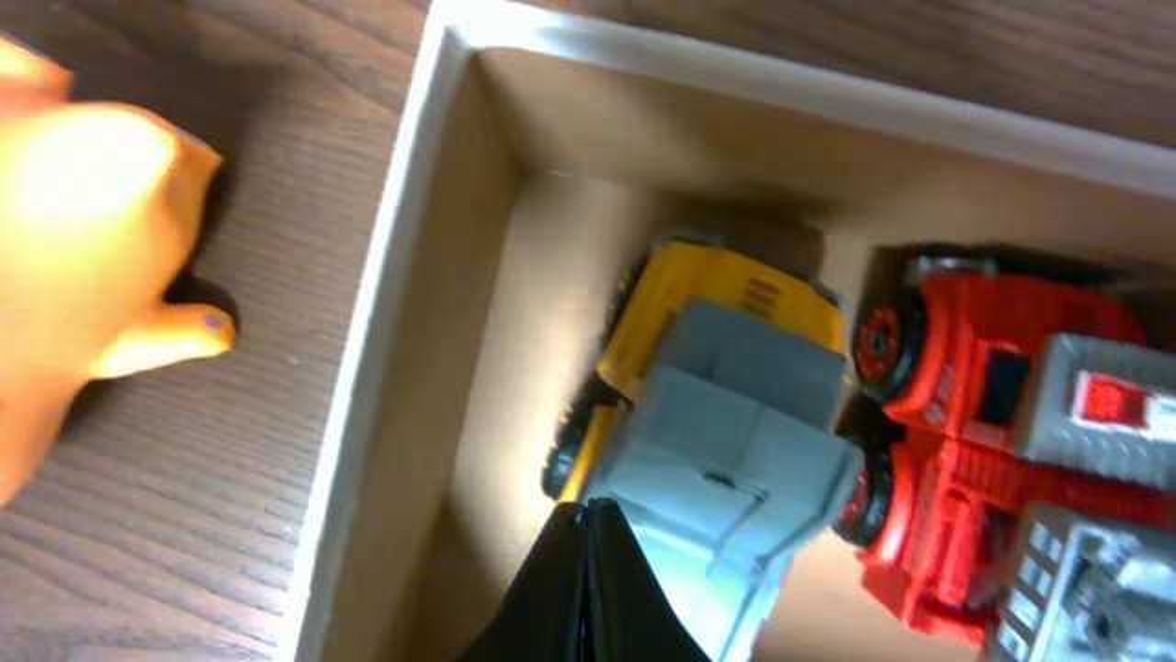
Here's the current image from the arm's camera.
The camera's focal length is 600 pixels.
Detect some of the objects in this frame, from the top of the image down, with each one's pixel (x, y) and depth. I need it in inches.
- white box: [537, 153], 6.8 in
- orange toy: [101, 205], 5.5 in
- yellow gray toy truck: [706, 410], 4.6 in
- red toy truck: [941, 495], 5.7 in

